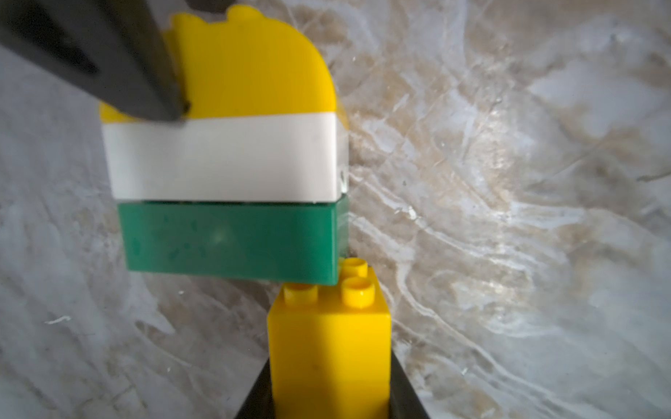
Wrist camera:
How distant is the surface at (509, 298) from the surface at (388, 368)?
The segment joining the surface at (388, 368) and the surface at (509, 298) has a length of 5.6 centimeters.
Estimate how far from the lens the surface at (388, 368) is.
The camera is separated from the surface at (388, 368) by 6.2 centimeters.
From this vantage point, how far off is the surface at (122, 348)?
Seen from the camera, the surface at (122, 348) lies at a depth of 11.8 centimeters.
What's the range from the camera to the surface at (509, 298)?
The range from the camera to the surface at (509, 298) is 8.8 centimeters.
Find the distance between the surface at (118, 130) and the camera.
From where the picture was taken, the surface at (118, 130) is about 6.6 centimeters away.
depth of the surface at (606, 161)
The surface at (606, 161) sits 7.8 centimeters from the camera.
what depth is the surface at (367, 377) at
Seen from the camera, the surface at (367, 377) lies at a depth of 6.2 centimeters.
